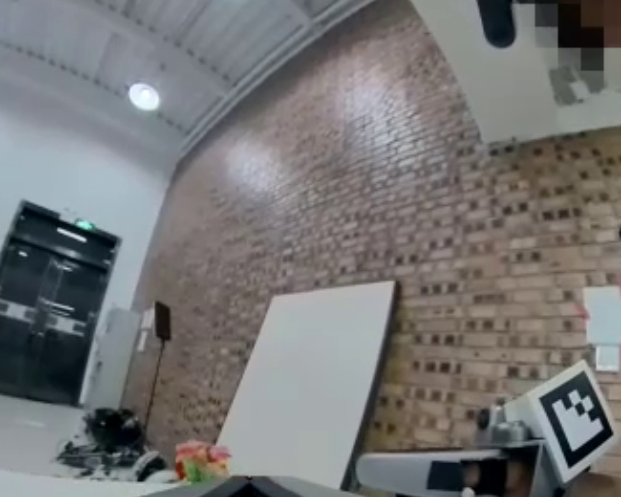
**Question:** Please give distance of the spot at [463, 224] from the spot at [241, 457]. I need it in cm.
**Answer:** 167.3 centimetres

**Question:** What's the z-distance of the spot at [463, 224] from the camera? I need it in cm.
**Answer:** 146.5 centimetres

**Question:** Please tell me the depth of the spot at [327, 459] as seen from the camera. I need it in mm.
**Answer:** 1010 millimetres

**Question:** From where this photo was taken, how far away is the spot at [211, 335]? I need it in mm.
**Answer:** 2447 millimetres

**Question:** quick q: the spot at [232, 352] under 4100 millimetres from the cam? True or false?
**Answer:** true

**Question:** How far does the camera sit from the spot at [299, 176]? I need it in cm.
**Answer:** 261.2 centimetres

